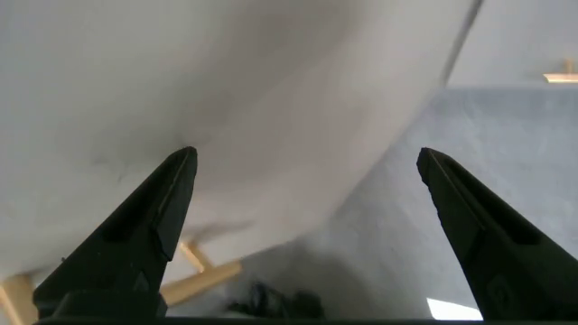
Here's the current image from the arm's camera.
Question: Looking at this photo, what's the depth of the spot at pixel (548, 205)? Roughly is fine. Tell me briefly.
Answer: Somewhere near 23 in.

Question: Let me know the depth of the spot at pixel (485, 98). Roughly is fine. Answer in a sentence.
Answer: Its depth is about 25 in.

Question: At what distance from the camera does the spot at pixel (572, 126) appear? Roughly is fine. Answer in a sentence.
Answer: Its depth is about 23 in.

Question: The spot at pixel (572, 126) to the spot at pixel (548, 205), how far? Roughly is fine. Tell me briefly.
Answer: 6 in

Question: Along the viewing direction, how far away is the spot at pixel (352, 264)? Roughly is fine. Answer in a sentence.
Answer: The spot at pixel (352, 264) sits about 27 in away.

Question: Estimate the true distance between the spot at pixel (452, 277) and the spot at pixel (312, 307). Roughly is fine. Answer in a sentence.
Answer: It's about 12 in.

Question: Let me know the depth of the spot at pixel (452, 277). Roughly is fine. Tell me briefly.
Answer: Estimated at 24 in.

